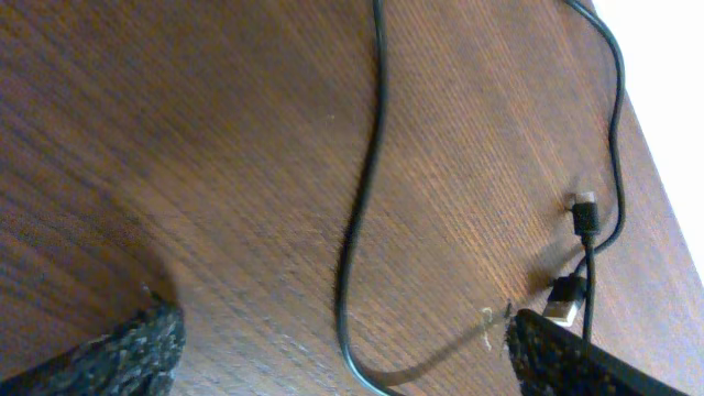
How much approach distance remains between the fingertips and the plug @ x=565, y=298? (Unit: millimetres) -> roughly 65 mm
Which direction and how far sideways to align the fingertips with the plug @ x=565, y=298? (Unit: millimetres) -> 106 mm to the right
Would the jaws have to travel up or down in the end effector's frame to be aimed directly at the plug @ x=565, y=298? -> down
